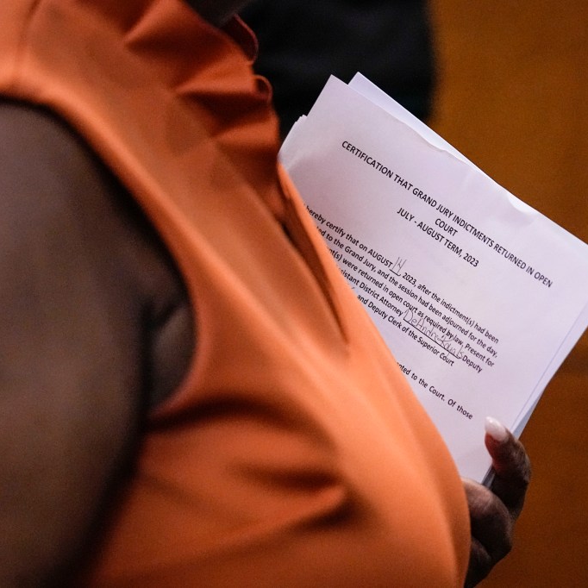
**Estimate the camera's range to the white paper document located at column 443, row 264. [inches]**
around 31.1 in

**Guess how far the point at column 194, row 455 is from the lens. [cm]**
around 65.5 cm

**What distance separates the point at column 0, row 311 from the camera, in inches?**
around 22.8 in

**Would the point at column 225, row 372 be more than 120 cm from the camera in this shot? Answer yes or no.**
no

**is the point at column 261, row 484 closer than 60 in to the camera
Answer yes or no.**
yes

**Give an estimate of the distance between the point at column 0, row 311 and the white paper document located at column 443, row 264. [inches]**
around 11.8 in

